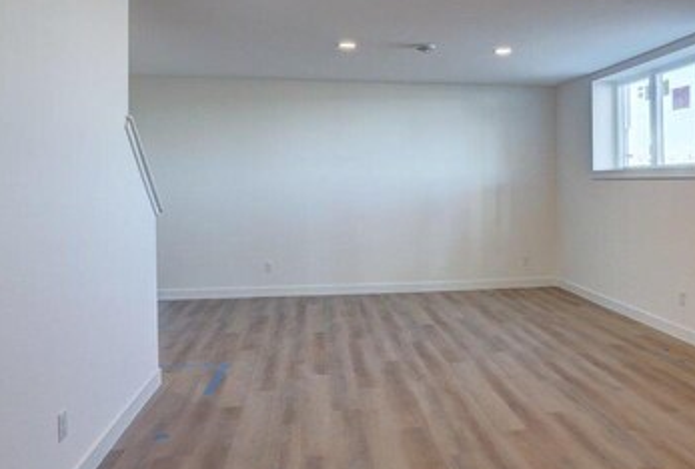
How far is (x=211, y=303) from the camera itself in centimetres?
631

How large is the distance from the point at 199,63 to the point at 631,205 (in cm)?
422

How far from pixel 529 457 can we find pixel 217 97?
4982 millimetres

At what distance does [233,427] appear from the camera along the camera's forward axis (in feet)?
10.4

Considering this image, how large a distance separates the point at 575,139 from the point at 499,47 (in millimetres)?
2003

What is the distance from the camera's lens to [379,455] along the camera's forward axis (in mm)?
2758

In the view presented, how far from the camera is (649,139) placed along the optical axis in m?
4.91

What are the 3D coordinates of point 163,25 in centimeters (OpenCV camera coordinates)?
(-130, -151, 419)

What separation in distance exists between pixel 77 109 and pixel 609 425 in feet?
9.56

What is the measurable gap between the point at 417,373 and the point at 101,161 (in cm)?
231

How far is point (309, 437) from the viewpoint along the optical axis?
3.00 metres

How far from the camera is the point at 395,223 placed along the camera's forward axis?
6.58 m

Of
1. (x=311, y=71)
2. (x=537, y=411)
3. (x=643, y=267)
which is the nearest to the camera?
(x=537, y=411)

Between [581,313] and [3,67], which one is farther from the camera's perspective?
[581,313]

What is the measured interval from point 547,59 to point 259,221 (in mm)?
3472

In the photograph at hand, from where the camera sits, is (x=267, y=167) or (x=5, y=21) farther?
(x=267, y=167)

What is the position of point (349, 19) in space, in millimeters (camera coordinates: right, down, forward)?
(23, -1477, 3857)

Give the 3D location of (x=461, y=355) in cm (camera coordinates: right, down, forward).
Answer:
(85, 87, 423)

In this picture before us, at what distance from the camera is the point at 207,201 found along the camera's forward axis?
21.2 feet

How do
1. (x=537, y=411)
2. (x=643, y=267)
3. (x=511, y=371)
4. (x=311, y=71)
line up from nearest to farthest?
(x=537, y=411)
(x=511, y=371)
(x=643, y=267)
(x=311, y=71)

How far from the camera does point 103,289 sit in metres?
2.81

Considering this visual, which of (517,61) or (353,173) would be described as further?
(353,173)

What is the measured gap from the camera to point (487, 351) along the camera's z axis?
4292mm
